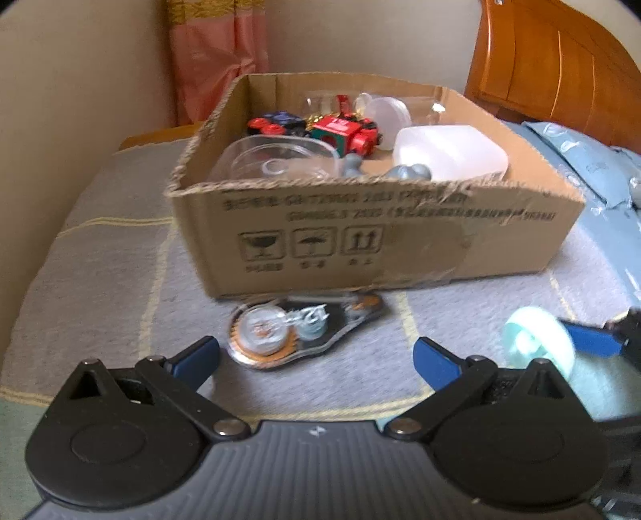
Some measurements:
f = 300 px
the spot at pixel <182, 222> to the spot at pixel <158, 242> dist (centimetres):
10
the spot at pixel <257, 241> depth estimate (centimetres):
14
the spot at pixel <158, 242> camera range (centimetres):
20
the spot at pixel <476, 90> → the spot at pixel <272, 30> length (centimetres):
69
